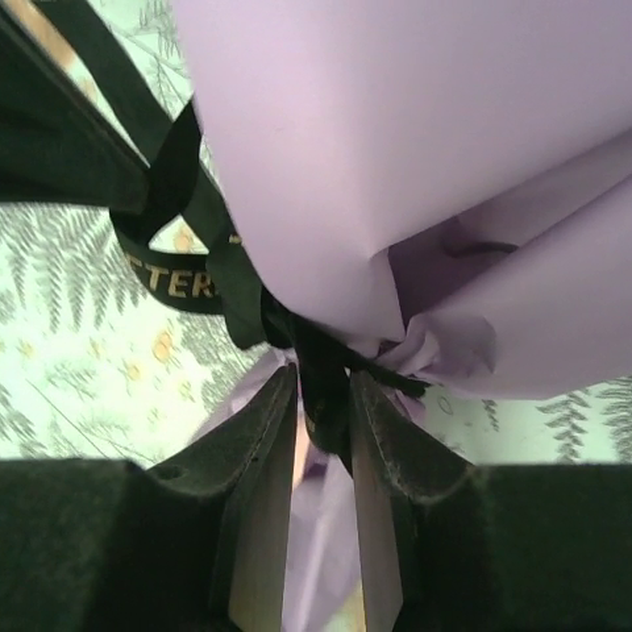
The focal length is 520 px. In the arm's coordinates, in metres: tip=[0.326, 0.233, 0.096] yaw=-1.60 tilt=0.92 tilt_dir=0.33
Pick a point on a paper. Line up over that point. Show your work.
Paper: pixel (431, 132)
Where the gripper would land: (325, 379)
Offset right in the image ~ 0.038 m
Offset up in the image ~ 0.058 m
Image right, in the arm's axes = (cos(yaw), sin(yaw)) = (cos(-1.60), sin(-1.60)) = (-0.029, -1.000)
Image up, in the arm's axes = (-sin(yaw), cos(yaw)) = (1.000, -0.029)
Move = offset right * image right + offset up * image up = 0.038 * (-0.029, -1.000) + 0.058 * (1.000, -0.029) = (0.057, -0.040) m
New position = tip + move = (0.326, 0.233) + (0.057, -0.040) = (0.383, 0.193) m
Length of the move = sqrt(0.057**2 + (-0.040)**2) = 0.070 m
Lined up already (within 0.02 m)? 0.070 >= 0.02, so no
